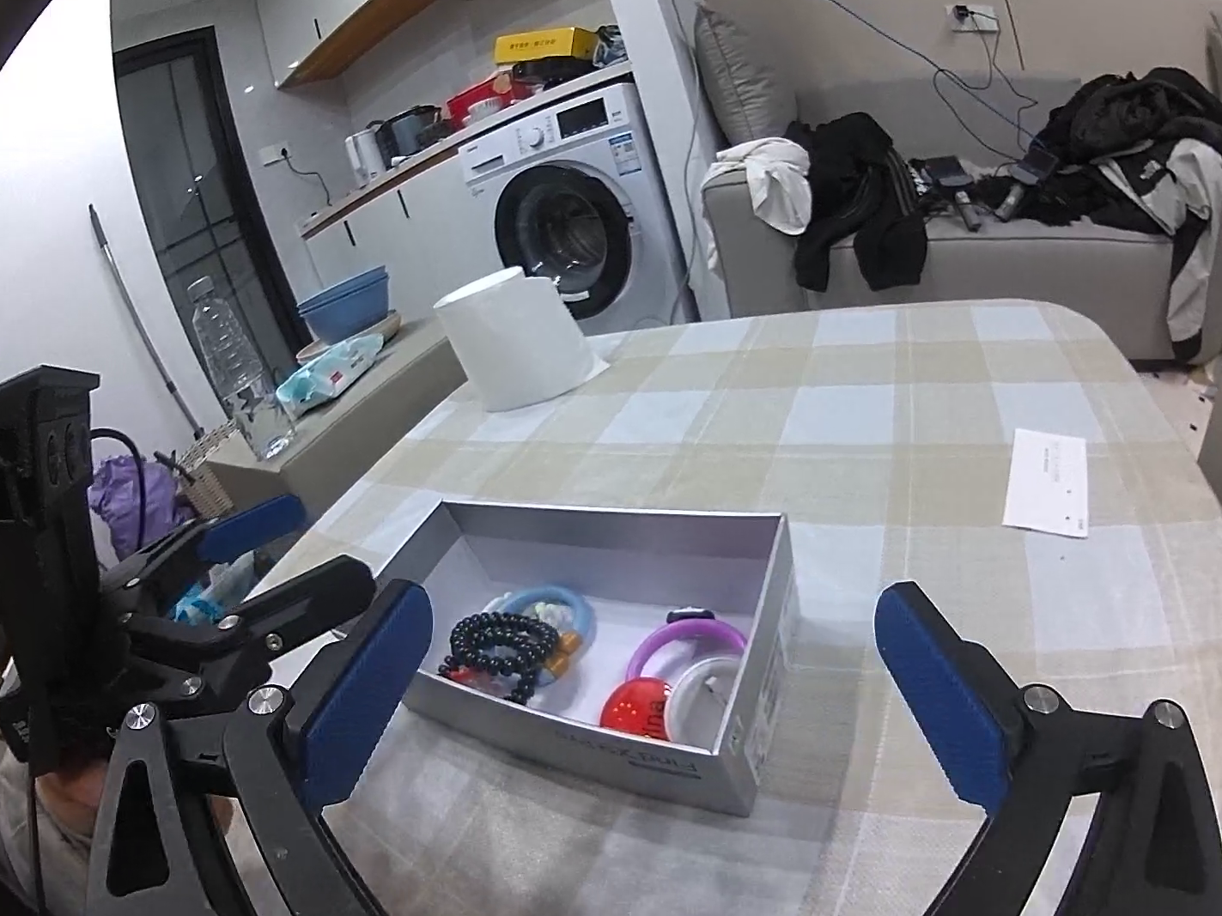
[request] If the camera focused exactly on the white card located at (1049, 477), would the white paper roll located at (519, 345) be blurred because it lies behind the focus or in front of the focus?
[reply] behind the focus
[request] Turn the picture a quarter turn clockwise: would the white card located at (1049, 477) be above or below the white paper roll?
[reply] below
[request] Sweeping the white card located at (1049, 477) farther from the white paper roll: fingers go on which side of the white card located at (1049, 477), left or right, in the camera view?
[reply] left
